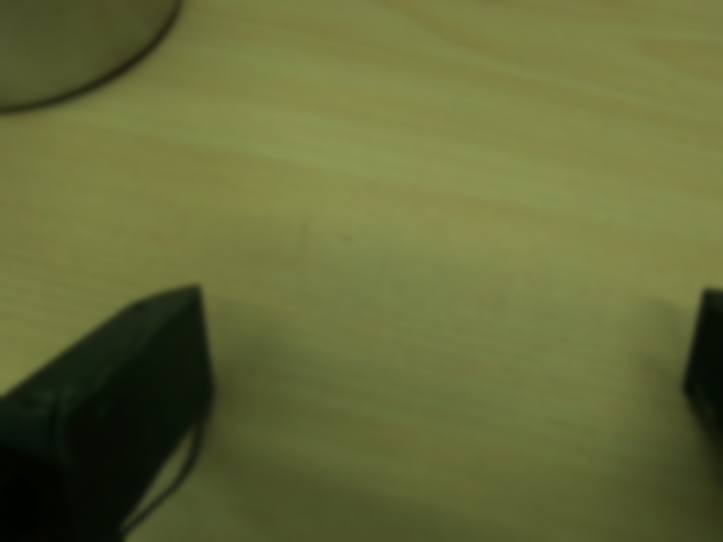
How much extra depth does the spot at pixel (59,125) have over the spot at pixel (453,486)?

roughly 1.9 inches

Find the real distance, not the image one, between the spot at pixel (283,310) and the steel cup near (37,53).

roughly 3.5 inches

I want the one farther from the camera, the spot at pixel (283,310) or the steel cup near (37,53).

the steel cup near (37,53)

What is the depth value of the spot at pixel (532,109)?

roughly 5.0 inches

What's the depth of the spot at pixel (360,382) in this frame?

roughly 3.8 inches

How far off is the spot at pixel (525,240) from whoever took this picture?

roughly 4.3 inches

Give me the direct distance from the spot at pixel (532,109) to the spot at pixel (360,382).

roughly 3.3 inches

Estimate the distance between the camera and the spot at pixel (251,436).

roughly 3.7 inches

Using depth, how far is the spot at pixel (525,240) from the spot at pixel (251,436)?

roughly 2.8 inches

